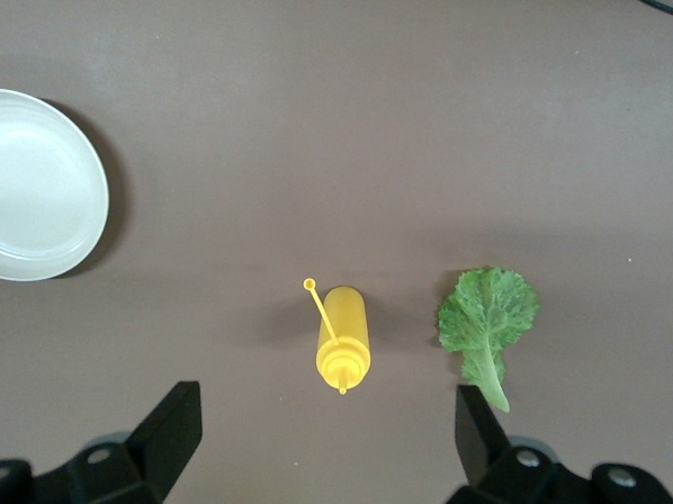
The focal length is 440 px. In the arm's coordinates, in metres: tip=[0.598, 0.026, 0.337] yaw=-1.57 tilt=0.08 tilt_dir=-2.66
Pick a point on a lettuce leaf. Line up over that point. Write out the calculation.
Lettuce leaf: at (487, 318)
Where the gripper would land: (337, 233)
Gap right in the image ~ 0.171 m
Gap up in the image ~ -0.100 m
Image right, in the arm's axes = (cos(yaw), sin(yaw)) = (cos(-1.57), sin(-1.57)) = (0.001, -1.000)
Image up, in the arm's axes = (-sin(yaw), cos(yaw)) = (1.000, 0.001)
Move = gap right * image right + gap up * image up = 0.171 * (0.001, -1.000) + (-0.100) * (1.000, 0.001) = (-0.100, -0.171) m
Target = tip + move = (0.598, 0.026) + (-0.100, -0.171) = (0.498, -0.145) m
Length of the move = sqrt((-0.100)**2 + (-0.171)**2) = 0.198 m
Lined up before the move (within 0.02 m)? 0.198 >= 0.02, so no
